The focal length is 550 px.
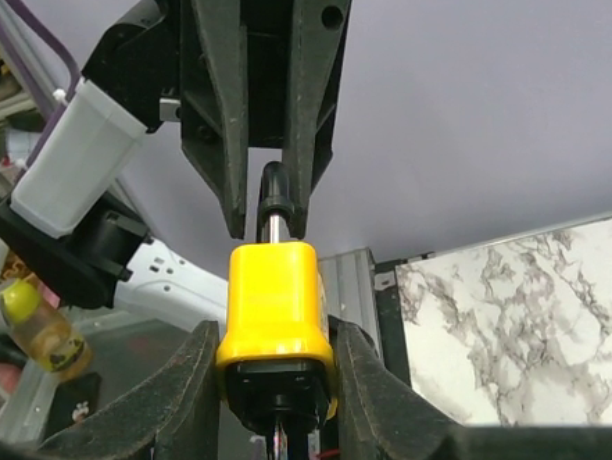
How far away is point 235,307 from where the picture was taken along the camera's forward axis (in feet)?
0.432

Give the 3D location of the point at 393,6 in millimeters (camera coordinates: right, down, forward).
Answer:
(97, -246, 615)

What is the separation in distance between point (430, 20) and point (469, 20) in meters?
0.044

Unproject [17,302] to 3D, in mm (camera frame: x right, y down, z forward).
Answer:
(-395, 99, 737)

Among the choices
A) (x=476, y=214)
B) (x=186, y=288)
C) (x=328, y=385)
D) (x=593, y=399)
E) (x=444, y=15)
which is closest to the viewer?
(x=328, y=385)

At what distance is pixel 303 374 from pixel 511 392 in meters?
0.537

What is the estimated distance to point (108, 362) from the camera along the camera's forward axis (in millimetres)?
832

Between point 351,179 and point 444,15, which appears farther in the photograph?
point 351,179

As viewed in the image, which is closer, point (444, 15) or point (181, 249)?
point (444, 15)

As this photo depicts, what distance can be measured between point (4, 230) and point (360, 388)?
449mm

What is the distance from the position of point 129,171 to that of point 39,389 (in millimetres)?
376

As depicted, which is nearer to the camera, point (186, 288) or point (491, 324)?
point (186, 288)

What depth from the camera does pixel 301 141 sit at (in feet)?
0.625

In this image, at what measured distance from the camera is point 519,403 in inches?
22.46

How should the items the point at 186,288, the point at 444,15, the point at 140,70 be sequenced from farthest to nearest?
the point at 444,15 → the point at 186,288 → the point at 140,70

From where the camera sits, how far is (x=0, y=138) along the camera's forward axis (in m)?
2.292

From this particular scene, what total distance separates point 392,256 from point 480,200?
0.156 meters

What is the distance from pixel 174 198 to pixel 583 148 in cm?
55.9

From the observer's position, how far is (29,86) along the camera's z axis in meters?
0.639

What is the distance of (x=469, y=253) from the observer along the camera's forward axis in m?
0.763

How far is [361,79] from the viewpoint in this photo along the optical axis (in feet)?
2.191

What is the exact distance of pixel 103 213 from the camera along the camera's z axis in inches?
20.12

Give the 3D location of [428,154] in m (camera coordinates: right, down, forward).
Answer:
(0.162, -0.099, 0.731)
